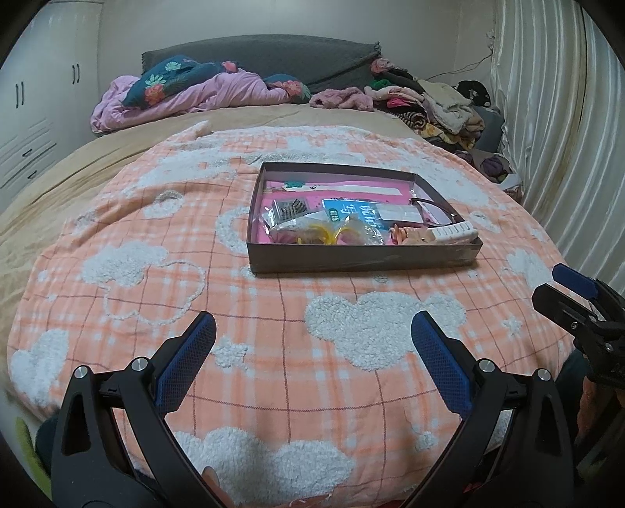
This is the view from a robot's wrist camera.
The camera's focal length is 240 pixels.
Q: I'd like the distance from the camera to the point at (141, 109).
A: about 99.0 centimeters
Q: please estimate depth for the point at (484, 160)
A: about 125.9 centimeters
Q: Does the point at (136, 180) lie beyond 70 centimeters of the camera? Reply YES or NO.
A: NO
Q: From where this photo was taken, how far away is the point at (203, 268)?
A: about 24.3 centimeters
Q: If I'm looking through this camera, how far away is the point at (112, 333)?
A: about 16.9 centimeters
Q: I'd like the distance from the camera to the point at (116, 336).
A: about 16.8 centimeters
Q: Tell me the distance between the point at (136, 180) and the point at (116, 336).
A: about 38.9 centimeters
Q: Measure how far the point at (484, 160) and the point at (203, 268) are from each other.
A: about 177.0 centimeters
